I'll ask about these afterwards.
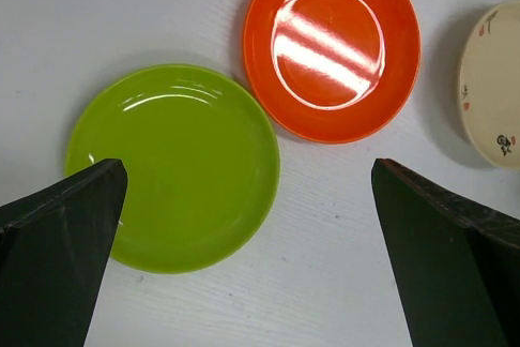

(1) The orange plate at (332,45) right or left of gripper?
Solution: Right
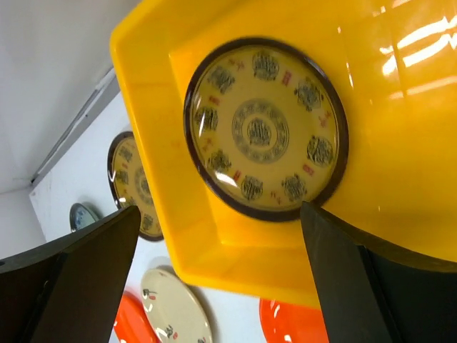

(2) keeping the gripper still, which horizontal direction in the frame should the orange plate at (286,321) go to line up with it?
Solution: Left
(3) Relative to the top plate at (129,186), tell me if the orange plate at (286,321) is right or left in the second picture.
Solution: Right
